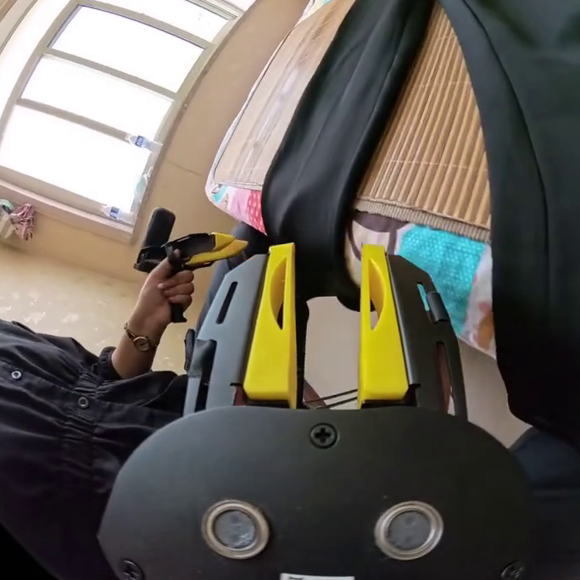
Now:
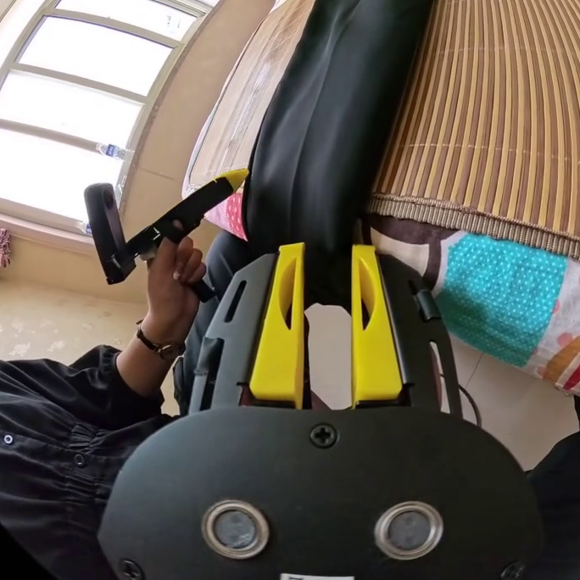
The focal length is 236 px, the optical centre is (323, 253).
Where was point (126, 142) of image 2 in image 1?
[155, 134]
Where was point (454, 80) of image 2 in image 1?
[425, 110]
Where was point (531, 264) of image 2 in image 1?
[456, 246]
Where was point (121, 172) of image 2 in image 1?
[148, 163]
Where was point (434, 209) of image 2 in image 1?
[394, 207]
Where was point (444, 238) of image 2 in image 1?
[399, 228]
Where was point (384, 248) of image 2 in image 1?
[358, 235]
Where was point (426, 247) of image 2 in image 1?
[387, 234]
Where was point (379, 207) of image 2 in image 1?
[359, 205]
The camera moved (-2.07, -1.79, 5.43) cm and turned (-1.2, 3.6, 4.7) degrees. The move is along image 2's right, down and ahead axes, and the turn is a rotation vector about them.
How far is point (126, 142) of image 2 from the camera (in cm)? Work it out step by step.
Same point in image 1: (155, 134)
Lens distortion: too large to triangulate
Estimated depth ≈ 100.9 cm
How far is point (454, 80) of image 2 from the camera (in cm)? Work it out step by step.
Same point in image 1: (425, 110)
Lens distortion: too large to triangulate
Estimated depth ≈ 12.0 cm
